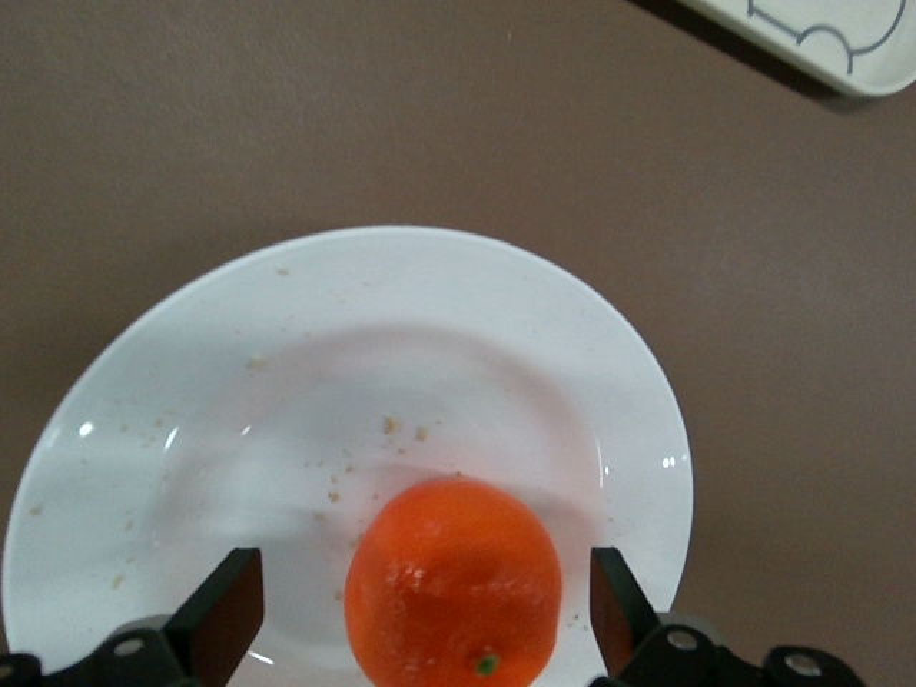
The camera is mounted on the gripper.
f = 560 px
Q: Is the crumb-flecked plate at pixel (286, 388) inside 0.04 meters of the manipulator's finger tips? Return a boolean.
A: False
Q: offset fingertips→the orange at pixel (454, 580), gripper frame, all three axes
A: Right: 0.008 meters, then down: 0.006 meters, then back: 0.001 meters
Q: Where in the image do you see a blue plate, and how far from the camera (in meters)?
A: Blue plate not visible
